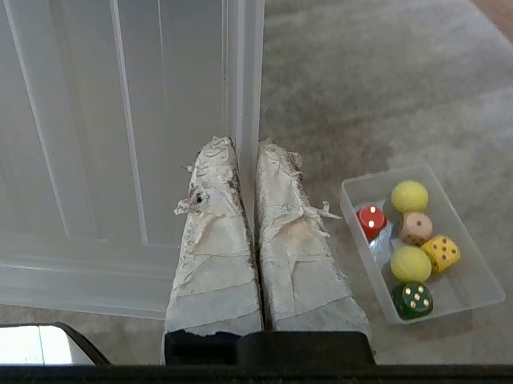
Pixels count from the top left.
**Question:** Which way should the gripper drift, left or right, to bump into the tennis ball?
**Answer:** right

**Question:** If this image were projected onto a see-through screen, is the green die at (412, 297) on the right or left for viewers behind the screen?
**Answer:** left

